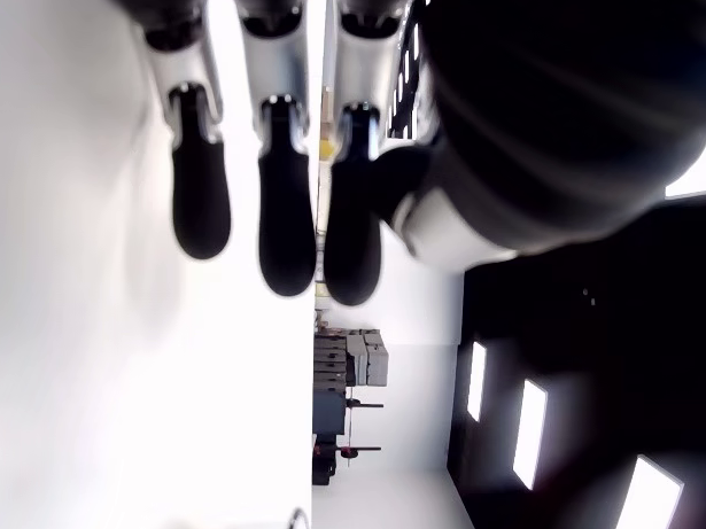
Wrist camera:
Q: Please identify which of the point at (513, 359) and the point at (551, 475) is nearest the camera.
A: The point at (551, 475) is closer to the camera.
Q: i need the depth for the point at (155, 367)
Report lengths in centimeters. No need to be exact.
A: I'd estimate 12 centimeters.
Q: In this picture, how far from the camera is the point at (480, 397)? Report lengths in centimeters. No need to be exact.
A: The camera is 365 centimeters from the point at (480, 397).
Q: In this picture, how far from the camera is the point at (657, 466)? Report lengths in centimeters. No need to be exact.
A: The camera is 171 centimeters from the point at (657, 466).
Q: From the camera, how far is the point at (495, 434)? Report lengths in centimeters. No need to be exact.
A: Depth: 338 centimeters.
Q: Depth to the point at (410, 341), please. Report lengths in centimeters. No need to be exact.
A: Maybe 388 centimeters.
